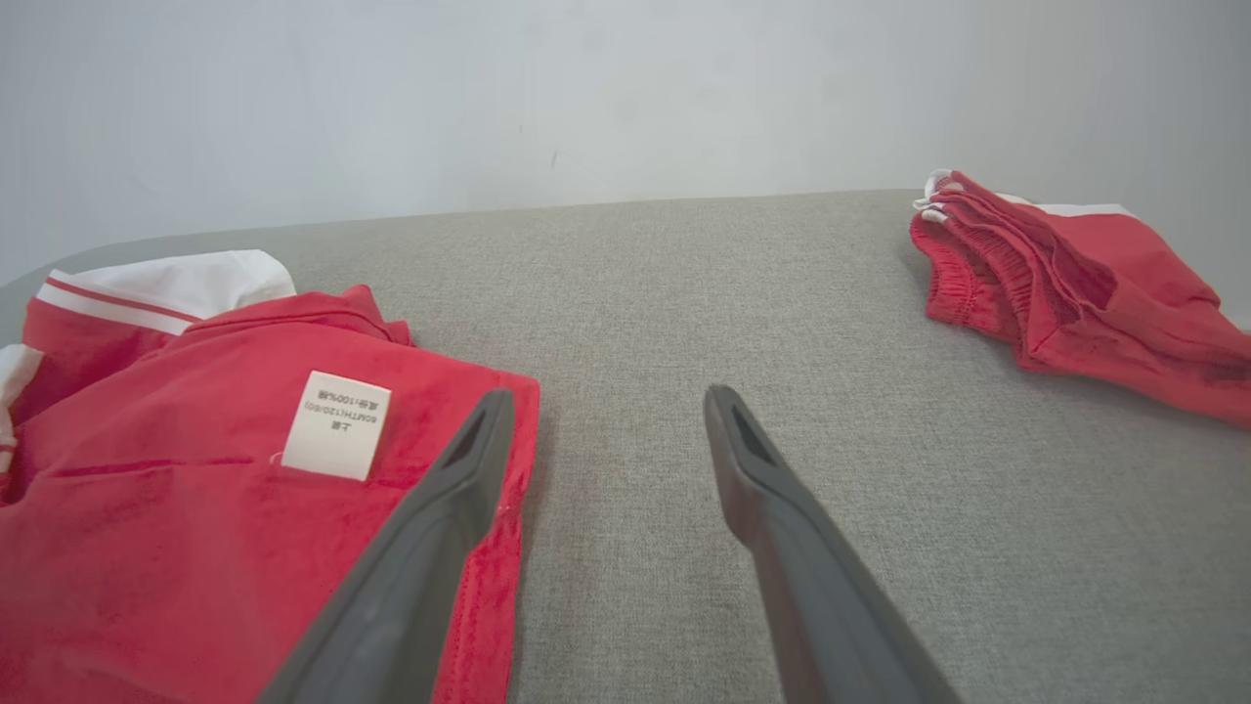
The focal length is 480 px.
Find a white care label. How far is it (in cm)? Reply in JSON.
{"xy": [336, 428], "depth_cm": 15.7}
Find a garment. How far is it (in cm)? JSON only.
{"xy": [180, 544], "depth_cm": 16.4}
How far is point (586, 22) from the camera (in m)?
0.483
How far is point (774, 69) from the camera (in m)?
0.498
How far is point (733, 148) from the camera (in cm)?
54.9
